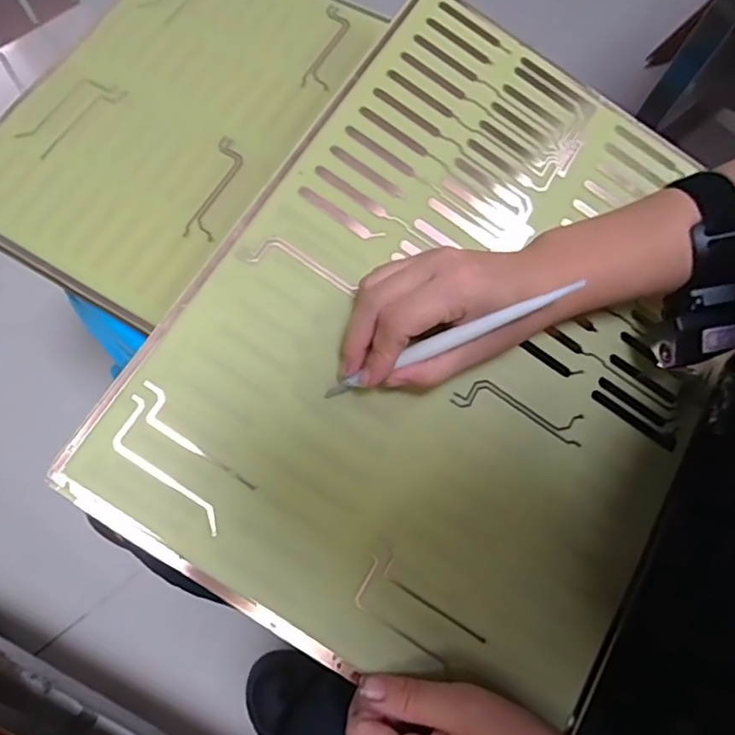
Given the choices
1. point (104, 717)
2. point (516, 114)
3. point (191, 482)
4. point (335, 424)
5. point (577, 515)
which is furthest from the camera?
point (104, 717)

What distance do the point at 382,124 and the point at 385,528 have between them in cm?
26.3

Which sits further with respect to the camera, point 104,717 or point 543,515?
point 104,717

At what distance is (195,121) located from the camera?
42.7 cm

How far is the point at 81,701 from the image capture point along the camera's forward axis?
1.773 feet

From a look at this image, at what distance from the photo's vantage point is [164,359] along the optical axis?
31.6 centimetres

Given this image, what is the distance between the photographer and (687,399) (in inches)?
16.51

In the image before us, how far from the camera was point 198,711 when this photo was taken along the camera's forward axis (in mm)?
719

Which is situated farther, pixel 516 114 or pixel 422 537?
pixel 516 114

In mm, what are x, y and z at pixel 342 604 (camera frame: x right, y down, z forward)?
(-15, 131, 319)

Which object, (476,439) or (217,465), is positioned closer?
(217,465)

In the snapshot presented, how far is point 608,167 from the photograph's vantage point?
0.631m

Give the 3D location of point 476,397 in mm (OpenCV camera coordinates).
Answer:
(66, 18, 368)

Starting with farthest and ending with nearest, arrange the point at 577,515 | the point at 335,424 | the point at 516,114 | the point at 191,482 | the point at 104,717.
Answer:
the point at 104,717, the point at 516,114, the point at 577,515, the point at 335,424, the point at 191,482

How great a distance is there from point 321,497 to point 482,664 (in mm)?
132

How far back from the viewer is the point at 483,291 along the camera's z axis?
0.309m

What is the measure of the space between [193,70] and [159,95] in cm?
3.4

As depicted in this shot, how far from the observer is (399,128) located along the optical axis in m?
0.391

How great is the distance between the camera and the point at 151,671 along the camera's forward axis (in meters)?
0.734

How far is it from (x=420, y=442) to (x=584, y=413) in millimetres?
115

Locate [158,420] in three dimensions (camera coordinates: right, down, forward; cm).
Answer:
(-11.6, 2.9, 30.6)

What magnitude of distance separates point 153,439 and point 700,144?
1010 millimetres

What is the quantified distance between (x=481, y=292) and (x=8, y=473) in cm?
96.9
